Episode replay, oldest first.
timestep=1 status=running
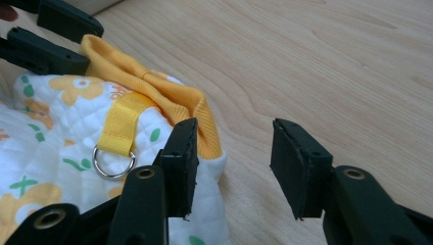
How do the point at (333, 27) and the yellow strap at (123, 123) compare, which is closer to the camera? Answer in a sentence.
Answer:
Pretty sure it's the yellow strap at (123, 123).
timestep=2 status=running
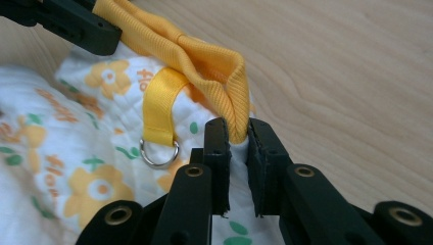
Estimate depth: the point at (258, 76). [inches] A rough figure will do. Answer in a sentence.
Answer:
The depth is 7 inches.
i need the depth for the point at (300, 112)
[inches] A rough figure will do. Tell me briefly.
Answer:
Estimated at 6 inches.
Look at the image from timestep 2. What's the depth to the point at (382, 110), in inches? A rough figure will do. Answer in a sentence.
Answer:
The depth is 6 inches.
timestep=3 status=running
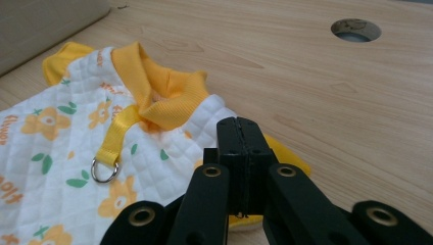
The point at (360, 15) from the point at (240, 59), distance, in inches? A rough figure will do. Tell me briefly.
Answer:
roughly 6 inches
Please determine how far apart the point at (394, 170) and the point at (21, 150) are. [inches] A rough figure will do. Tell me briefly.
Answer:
Looks like 10 inches.
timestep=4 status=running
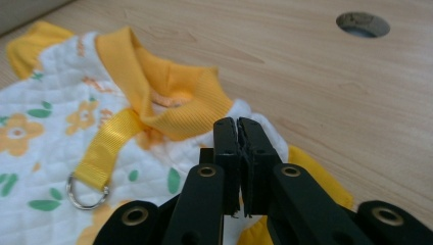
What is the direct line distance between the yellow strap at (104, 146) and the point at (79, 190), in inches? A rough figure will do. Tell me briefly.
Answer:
Estimated: 1 inch.
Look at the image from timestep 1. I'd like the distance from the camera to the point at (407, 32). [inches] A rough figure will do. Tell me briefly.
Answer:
Somewhere near 8 inches.
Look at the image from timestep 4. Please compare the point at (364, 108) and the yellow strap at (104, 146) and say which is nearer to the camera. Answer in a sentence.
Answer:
The closer one is the yellow strap at (104, 146).
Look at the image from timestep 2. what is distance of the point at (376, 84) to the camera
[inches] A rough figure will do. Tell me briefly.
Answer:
6 inches from the camera.
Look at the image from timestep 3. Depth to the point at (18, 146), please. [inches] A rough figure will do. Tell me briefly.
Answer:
About 6 inches.
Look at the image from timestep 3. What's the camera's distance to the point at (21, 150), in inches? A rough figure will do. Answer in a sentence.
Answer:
Its depth is about 6 inches.
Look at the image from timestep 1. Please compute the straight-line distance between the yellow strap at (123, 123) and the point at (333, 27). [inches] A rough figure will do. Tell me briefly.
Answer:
approx 8 inches
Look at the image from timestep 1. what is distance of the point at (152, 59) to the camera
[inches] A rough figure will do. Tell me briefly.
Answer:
8 inches or so.
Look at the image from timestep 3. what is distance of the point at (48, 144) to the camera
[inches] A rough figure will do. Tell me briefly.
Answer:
Maybe 7 inches.
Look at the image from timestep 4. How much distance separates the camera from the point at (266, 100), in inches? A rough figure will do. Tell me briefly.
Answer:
Estimated at 7 inches.
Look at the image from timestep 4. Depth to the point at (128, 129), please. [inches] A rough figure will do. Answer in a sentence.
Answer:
The camera is 5 inches from the point at (128, 129).
